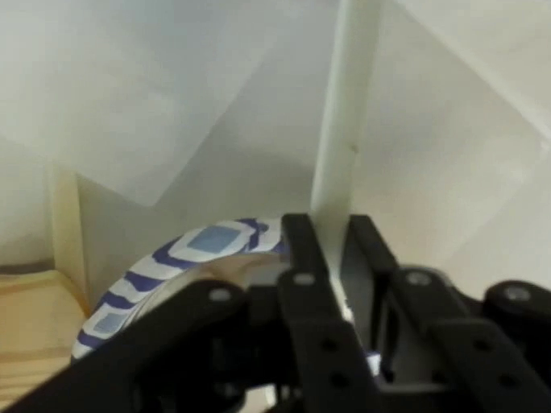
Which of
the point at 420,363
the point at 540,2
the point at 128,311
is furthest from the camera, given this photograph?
the point at 540,2

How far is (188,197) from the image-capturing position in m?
0.24

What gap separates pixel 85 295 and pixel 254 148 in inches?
3.64

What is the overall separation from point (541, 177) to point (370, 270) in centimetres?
16.3

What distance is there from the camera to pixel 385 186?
258mm

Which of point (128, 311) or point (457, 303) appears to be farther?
point (128, 311)

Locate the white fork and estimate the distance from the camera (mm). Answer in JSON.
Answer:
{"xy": [349, 84], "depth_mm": 153}

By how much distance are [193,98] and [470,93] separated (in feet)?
0.37

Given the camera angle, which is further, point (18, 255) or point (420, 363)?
point (18, 255)

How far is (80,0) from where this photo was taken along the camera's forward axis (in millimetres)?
204

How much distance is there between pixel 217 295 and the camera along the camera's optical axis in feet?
0.39

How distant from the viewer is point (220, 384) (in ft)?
0.40

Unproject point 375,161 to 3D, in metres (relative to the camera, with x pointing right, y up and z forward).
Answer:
(0.041, 0.019, 0.253)

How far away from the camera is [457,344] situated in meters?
0.10

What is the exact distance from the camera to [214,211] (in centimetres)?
24.6

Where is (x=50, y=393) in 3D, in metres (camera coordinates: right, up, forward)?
(-0.035, -0.029, 0.089)

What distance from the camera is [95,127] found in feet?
0.73
